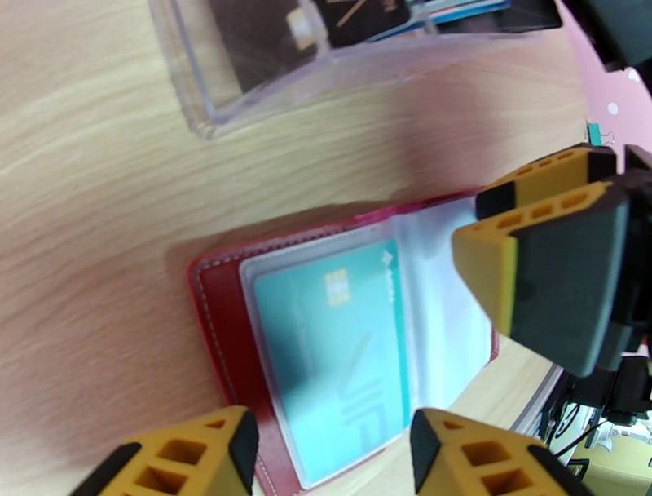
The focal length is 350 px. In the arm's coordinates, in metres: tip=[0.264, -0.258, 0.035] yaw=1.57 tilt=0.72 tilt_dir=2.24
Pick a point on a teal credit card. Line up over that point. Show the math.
Teal credit card: pixel (331, 311)
Where the gripper would land: (299, 396)
Gap right in the image ≈ 0.012 m
Gap up in the image ≈ 0.029 m
Image right, in the arm's axes = (cos(yaw), sin(yaw)) = (cos(1.57), sin(1.57)) = (0.001, 1.000)
Image up, in the arm's axes = (-sin(yaw), cos(yaw)) = (-1.000, 0.001)
Move = gap right × image right + gap up × image up = 0.012 × (0.001, 1.000) + 0.029 × (-1.000, 0.001) = (-0.029, 0.012) m
Target = tip + move = (0.264, -0.258) + (-0.029, 0.012) = (0.235, -0.246) m
Distance to move = √((-0.029)² + 0.012²) = 0.031 m
Lined up before the move (within 0.02 m)? 0.031 ≥ 0.02, so no
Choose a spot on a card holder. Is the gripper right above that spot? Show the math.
Card holder: pixel (345, 326)
Where the gripper would land: (299, 396)
Gap right in the image ≈ 0.017 m
Gap up in the image ≈ 0.023 m
Image right, in the arm's axes = (cos(yaw), sin(yaw)) = (cos(1.57), sin(1.57)) = (0.001, 1.000)
Image up, in the arm's axes = (-sin(yaw), cos(yaw)) = (-1.000, 0.001)
Move = gap right × image right + gap up × image up = 0.017 × (0.001, 1.000) + 0.023 × (-1.000, 0.001) = (-0.023, 0.017) m
Target = tip + move = (0.264, -0.258) + (-0.023, 0.017) = (0.241, -0.241) m
Distance to move = √((-0.023)² + 0.017²) = 0.029 m
Lined up (within 0.02 m)? 0.029 ≥ 0.02, so no
